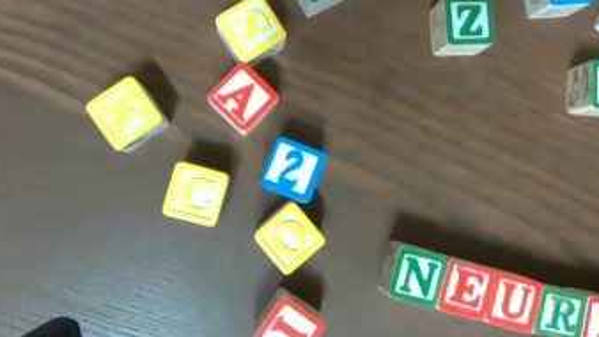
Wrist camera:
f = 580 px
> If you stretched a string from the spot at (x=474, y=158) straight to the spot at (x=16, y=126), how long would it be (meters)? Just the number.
0.276
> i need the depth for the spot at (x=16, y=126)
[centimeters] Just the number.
34.2
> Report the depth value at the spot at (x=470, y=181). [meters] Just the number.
0.362
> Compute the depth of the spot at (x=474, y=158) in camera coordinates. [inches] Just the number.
14.3
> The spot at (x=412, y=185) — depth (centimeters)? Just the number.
35.9
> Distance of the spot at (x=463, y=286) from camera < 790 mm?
Yes.
